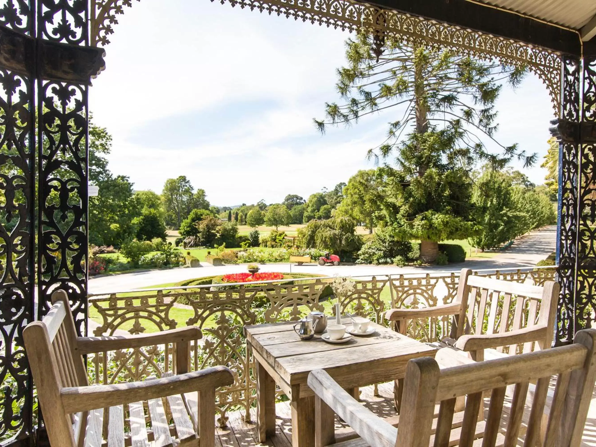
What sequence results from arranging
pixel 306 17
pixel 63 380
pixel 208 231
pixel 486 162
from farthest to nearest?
pixel 208 231, pixel 486 162, pixel 306 17, pixel 63 380

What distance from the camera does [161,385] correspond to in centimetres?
123

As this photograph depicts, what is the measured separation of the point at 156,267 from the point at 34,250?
19372mm

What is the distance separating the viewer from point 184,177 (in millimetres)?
33411

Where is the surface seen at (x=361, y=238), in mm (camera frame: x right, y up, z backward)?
(3297, -794, -20040)

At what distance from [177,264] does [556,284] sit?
19679 millimetres

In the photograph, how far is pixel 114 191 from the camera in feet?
70.0

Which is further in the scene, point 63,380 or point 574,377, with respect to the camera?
point 63,380

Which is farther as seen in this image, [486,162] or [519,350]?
[486,162]

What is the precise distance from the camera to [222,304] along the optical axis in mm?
2491

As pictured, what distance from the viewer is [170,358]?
4019 mm

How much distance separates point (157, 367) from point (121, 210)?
21.6 m

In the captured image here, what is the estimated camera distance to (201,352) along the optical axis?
123 inches

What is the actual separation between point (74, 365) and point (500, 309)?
9.85 feet

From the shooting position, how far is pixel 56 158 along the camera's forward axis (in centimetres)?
197

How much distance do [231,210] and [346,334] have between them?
35032 mm

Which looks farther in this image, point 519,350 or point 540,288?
point 519,350

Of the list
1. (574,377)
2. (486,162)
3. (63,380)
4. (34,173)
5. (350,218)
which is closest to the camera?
(574,377)

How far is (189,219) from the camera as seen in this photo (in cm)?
2699

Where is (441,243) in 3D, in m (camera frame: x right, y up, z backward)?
(7.49, -1.04, -19.95)

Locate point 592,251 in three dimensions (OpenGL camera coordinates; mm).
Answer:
(2541, -246, -3278)

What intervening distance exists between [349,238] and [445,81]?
836 centimetres

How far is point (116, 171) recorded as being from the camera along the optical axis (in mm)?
23027
